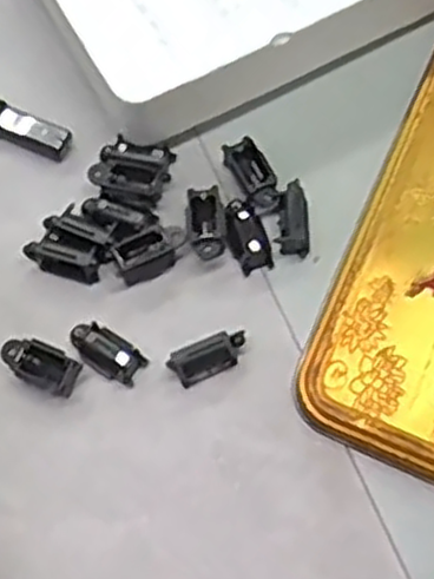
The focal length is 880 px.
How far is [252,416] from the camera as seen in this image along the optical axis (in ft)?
1.257

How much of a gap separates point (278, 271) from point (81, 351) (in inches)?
3.83

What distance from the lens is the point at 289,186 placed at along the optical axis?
1.351ft

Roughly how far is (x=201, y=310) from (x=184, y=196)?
5.5 cm

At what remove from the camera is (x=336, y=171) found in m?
0.418

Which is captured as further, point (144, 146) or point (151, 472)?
point (144, 146)

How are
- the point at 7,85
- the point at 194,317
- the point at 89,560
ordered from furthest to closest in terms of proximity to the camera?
the point at 7,85
the point at 194,317
the point at 89,560

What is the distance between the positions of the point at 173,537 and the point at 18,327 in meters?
0.117

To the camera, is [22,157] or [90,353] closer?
[90,353]

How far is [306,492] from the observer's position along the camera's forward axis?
0.371 m

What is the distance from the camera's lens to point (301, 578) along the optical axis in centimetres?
35.8

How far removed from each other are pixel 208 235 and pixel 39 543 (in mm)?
152

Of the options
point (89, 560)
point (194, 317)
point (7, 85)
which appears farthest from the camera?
point (7, 85)

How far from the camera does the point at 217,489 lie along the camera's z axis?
1.220 ft

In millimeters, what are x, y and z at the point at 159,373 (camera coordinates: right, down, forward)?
(-25, 37, 390)

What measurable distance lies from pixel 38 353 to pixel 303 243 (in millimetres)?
128

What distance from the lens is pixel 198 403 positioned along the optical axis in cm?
38.5

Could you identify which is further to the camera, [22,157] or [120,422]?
[22,157]

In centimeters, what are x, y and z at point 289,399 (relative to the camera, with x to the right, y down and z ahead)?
(3.1, 4.8, 38.3)

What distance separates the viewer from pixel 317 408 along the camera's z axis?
0.369m

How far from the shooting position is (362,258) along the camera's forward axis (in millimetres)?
393

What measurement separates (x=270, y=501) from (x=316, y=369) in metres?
0.058

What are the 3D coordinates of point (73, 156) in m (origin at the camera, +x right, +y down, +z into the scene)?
(-0.071, -0.066, 0.433)
